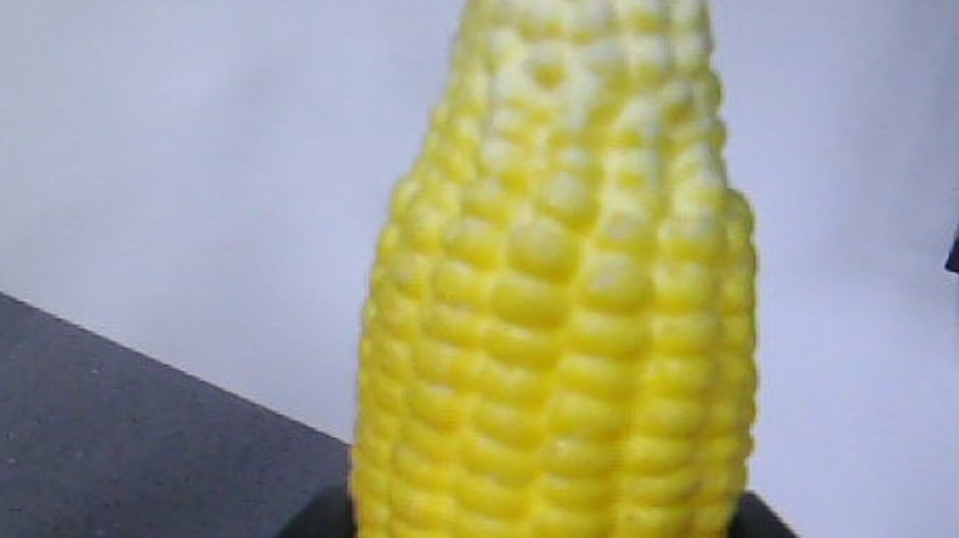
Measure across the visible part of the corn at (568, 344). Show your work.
Actual size ≈ 3.8 cm
Endpoints: (364, 329), (752, 358)
Size in pixels = √((752 − 364)² + (358 − 329)²) = 389 px
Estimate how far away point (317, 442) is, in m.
0.779
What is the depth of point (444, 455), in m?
0.094
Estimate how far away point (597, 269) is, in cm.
8.9
